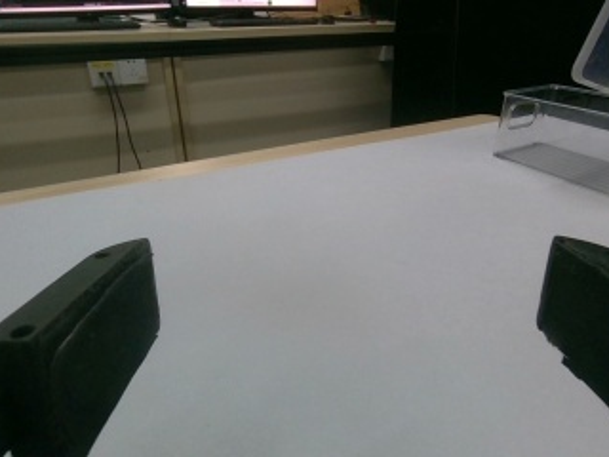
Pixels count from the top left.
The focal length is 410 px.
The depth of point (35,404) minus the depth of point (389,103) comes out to -185.8 centimetres.
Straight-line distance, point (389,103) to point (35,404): 200.1 centimetres.
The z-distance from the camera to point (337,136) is 184.6 centimetres.
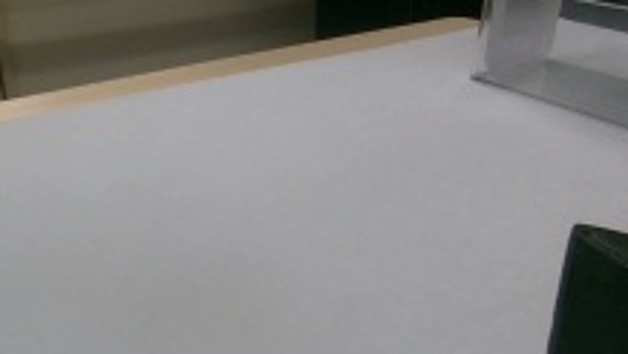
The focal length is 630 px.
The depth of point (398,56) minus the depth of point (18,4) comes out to -80.6 centimetres.
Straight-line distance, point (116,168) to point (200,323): 14.4 centimetres.
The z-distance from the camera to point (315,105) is 45.3 centimetres.
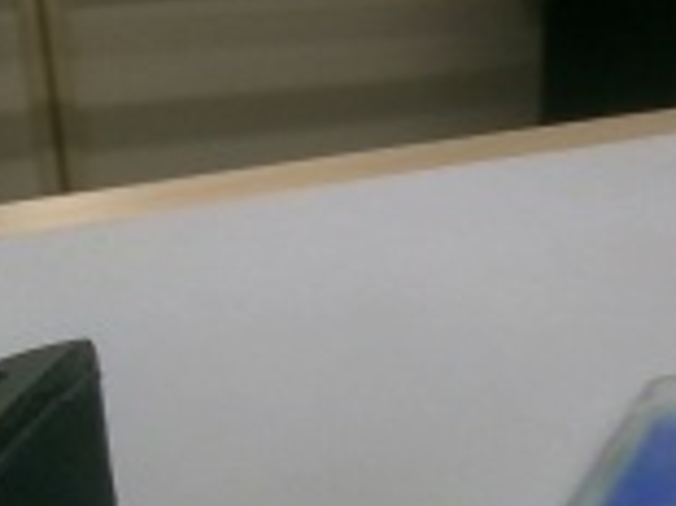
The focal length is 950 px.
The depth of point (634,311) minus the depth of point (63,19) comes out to -112.1 centimetres.
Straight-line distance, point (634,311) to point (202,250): 18.2 centimetres.
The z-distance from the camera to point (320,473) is 27.0 centimetres.
